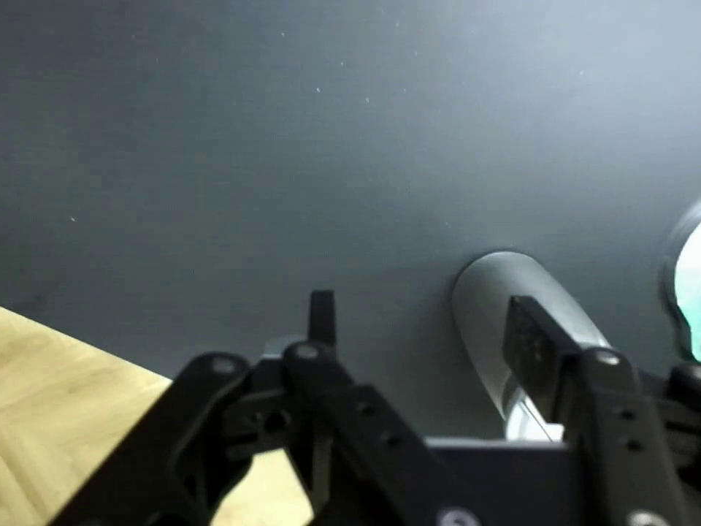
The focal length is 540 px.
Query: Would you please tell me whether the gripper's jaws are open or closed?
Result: Open
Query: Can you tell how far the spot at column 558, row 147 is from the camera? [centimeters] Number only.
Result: 48.7
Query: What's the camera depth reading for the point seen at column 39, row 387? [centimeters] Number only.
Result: 147.3
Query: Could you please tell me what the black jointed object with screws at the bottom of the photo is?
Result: A robotic gripper
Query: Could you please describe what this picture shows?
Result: A black robotic gripper is held over a dark, smooth surface with a grey cylindrical object near one of its fingers, a partly visible round item at the right edge, and light wood-patterned flooring or surface at the lower left.
